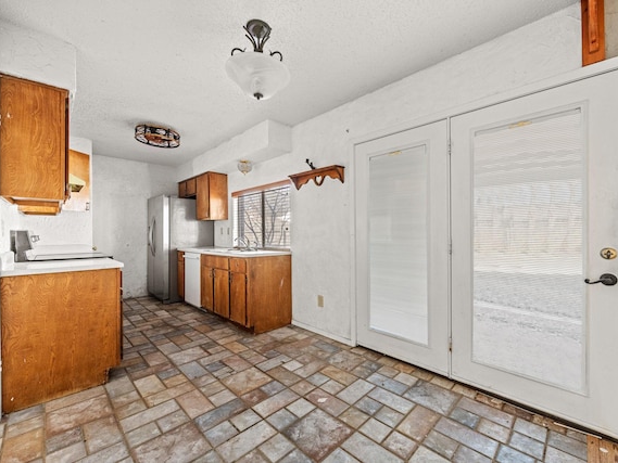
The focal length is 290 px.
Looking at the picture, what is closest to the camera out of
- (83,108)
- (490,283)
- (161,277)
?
(490,283)

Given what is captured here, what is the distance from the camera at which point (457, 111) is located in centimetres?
209

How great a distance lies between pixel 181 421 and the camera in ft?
5.85

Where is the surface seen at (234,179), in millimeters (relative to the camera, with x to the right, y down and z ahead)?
(-1195, -841, 4796)

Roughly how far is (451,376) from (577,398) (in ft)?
2.39

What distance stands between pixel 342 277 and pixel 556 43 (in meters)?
2.34

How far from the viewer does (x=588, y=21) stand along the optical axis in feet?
5.13

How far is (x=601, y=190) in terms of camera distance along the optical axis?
5.02 ft

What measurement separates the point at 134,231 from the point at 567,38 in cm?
600

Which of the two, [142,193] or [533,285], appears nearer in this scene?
[533,285]

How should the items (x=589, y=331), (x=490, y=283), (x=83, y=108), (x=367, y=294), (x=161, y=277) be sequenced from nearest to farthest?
(x=589, y=331)
(x=490, y=283)
(x=367, y=294)
(x=83, y=108)
(x=161, y=277)

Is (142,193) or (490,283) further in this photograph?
(142,193)

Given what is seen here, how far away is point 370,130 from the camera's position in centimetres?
270

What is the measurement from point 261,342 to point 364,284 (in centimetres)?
122

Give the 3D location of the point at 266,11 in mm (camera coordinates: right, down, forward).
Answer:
(-246, -1308, 1753)

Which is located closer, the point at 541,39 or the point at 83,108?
the point at 541,39

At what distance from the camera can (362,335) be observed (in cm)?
276

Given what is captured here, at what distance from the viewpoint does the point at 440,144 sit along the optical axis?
2.19m

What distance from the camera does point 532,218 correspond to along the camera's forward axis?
177 centimetres

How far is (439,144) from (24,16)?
2805mm

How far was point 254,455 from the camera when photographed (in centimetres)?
149

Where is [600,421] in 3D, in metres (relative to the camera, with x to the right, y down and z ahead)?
(1.60, 1.04, 1.53)

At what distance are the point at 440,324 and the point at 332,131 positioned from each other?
212cm
